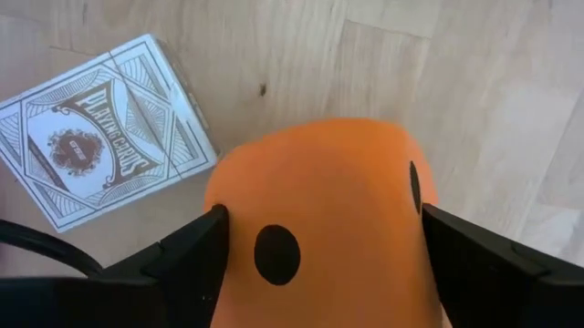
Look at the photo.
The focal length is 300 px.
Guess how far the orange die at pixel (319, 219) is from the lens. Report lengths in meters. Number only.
0.086
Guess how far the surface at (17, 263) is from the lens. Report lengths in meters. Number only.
0.154
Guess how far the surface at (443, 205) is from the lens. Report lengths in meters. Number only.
0.160
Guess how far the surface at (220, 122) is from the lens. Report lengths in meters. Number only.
0.135
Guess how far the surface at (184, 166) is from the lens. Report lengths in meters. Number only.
0.138
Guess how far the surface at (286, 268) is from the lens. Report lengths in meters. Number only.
0.088
